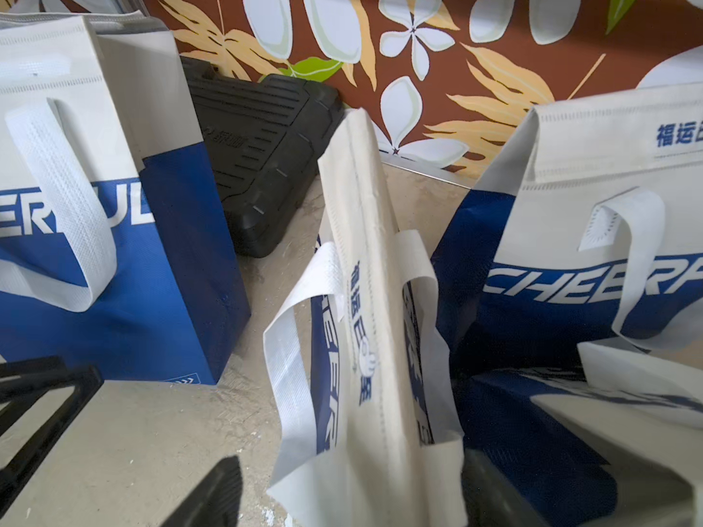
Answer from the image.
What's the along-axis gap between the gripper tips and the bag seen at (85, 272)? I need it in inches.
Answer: 5.1 inches
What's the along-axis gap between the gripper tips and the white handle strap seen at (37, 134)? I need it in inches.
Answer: 5.1 inches
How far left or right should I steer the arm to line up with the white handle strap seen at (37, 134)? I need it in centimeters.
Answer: 17.3 centimeters left
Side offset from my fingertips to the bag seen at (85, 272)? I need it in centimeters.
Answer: 17.4 centimeters left
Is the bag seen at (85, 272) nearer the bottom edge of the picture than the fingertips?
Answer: no
